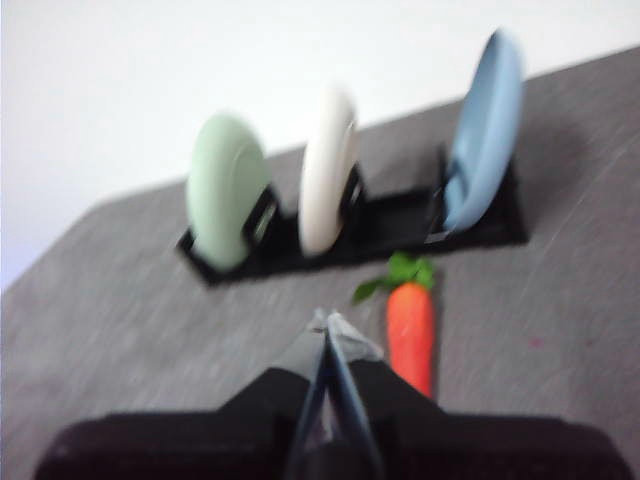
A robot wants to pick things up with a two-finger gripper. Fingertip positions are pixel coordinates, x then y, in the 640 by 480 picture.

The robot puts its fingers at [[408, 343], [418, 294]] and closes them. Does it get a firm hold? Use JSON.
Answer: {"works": false, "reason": "too_narrow"}

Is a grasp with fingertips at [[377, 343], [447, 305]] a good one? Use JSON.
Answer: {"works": true}

